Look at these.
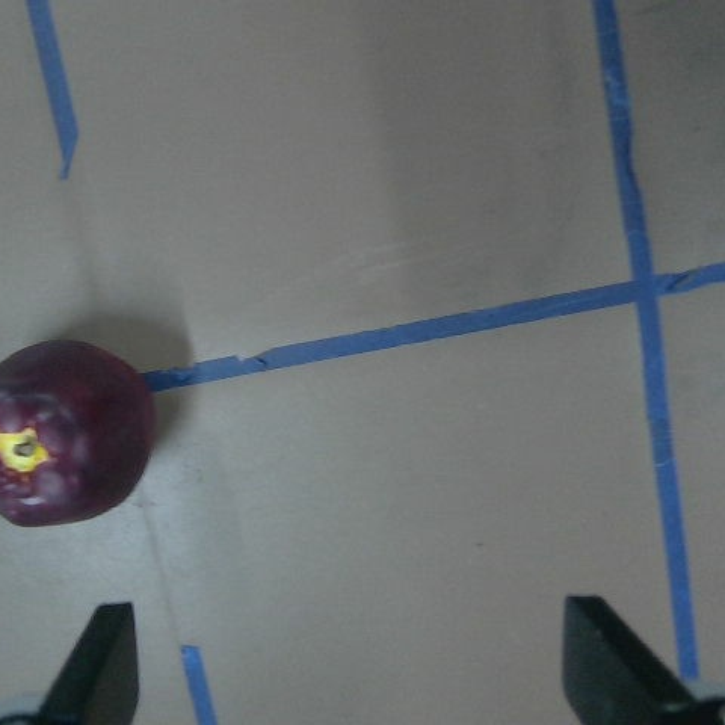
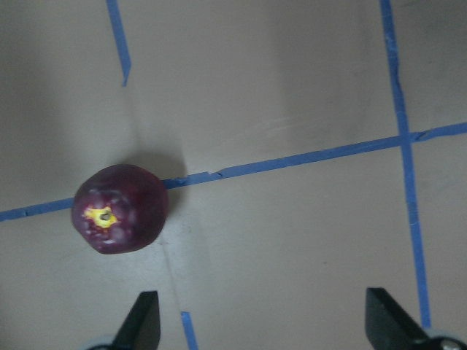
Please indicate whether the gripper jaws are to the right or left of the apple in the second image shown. Right.
